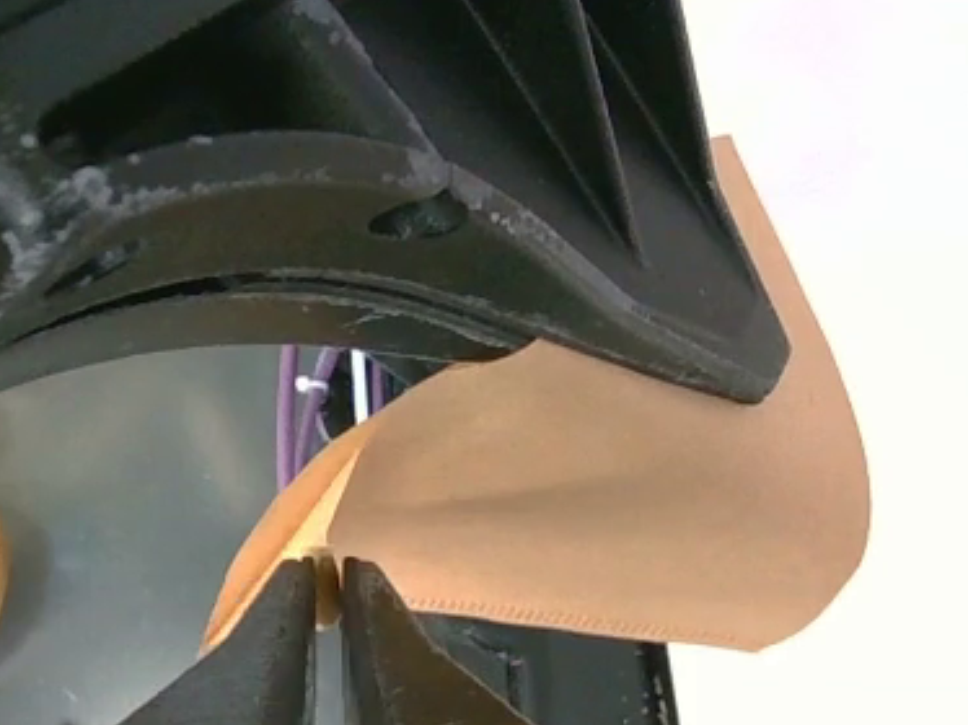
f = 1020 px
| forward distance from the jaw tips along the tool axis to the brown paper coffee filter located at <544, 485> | 0.2 in. |
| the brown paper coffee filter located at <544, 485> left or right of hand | Right. |
